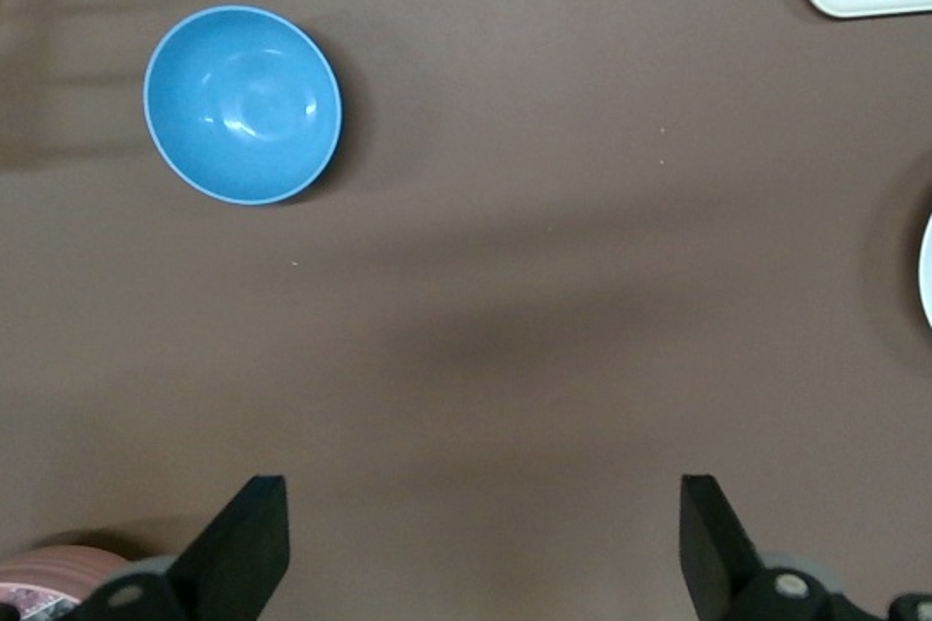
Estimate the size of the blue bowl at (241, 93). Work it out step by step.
Physical size ≈ 13.6 cm
Opposite edges: (169, 31), (315, 177)
Apparent size = √((315 − 169)² + (177 − 31)²) = 206 px
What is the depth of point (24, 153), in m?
0.510
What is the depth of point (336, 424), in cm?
56.1
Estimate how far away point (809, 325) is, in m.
0.551
